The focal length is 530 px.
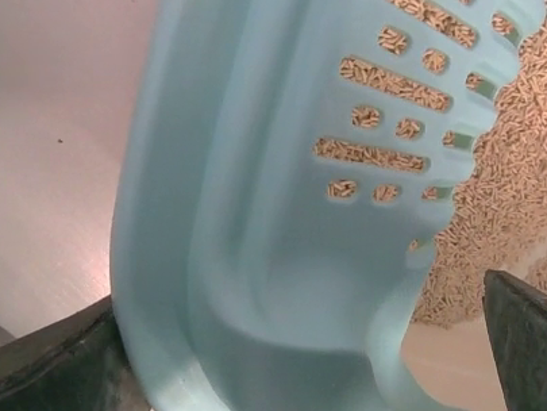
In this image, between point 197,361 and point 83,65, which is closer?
point 197,361

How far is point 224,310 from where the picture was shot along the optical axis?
109 mm

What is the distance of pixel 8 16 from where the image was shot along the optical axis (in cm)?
16.3

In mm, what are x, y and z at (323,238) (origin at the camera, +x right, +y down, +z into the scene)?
(11, 7, 116)

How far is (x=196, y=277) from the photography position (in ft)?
0.348

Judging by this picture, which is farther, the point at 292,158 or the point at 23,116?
the point at 23,116

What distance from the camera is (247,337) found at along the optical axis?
11.3 centimetres

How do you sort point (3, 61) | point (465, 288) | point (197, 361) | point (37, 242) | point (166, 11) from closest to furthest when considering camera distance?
point (166, 11)
point (197, 361)
point (3, 61)
point (37, 242)
point (465, 288)

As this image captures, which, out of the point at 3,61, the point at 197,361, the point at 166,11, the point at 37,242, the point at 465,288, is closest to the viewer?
the point at 166,11

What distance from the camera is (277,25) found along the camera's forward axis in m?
0.096

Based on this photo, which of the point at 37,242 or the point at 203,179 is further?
the point at 37,242

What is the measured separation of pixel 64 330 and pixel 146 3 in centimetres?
11.3

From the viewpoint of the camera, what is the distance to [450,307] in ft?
0.933

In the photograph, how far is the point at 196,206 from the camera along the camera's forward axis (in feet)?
0.340

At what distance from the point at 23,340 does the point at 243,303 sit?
0.134 ft

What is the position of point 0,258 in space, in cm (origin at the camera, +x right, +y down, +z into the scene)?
(-9.2, 1.8, 18.8)

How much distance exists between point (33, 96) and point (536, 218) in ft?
0.858

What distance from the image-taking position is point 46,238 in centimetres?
19.2

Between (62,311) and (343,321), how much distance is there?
125 millimetres

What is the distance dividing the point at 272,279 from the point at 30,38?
0.112 m

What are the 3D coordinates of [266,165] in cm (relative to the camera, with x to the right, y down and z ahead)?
(-0.1, -0.8, 10.4)

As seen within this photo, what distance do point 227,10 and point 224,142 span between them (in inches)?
0.92

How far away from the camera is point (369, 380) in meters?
0.132
